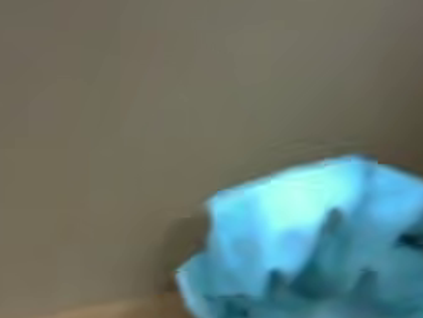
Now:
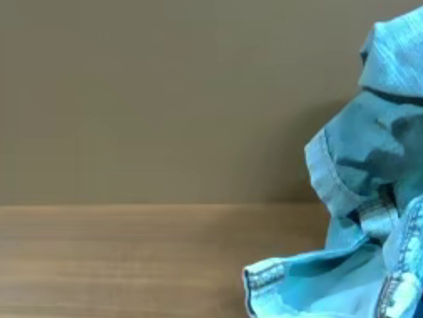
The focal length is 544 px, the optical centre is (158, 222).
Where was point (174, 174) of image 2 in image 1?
[75, 289]
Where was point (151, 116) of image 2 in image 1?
[45, 252]
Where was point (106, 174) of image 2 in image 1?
[15, 299]
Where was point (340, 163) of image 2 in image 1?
[205, 297]
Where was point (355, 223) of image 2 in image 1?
out of view
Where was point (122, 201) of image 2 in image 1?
[34, 314]
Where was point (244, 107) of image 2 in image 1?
[123, 235]
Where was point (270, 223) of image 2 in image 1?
out of view
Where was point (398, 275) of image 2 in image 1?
out of view
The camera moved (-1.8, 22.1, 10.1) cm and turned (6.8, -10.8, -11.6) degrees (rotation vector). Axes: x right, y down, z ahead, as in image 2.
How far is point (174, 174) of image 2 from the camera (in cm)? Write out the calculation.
In image 1: (75, 289)
Lens distortion: small
Corrected for the turn = (75, 289) rotated by (-6.8, 10.8, 11.6) degrees = (159, 346)
Parallax in y = 346 - 174 = 172 px
Pixels from centre = 346 - 222 = 124 px
Depth = (focal length × move down - pixels from centre × move ahead) / parallax = (544 × 22.1 - 124 × 10.1) / 172 = (12022.4 - 1252.4) / 172 = 10770 / 172 = 62.6 cm
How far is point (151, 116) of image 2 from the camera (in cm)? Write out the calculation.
In image 1: (45, 252)
Lens distortion: small
Corrected for the turn = (45, 252) rotated by (-6.8, 10.8, 11.6) degrees = (138, 303)
Parallax in y = 303 - 116 = 187 px
Pixels from centre = 303 - 222 = 81 px
Depth = (focal length × move down - pixels from centre × move ahead) / parallax = (544 × 22.1 - 81 × 10.1) / 187 = (12022.4 - 818.1) / 187 = 11204.3 / 187 = 59.9 cm
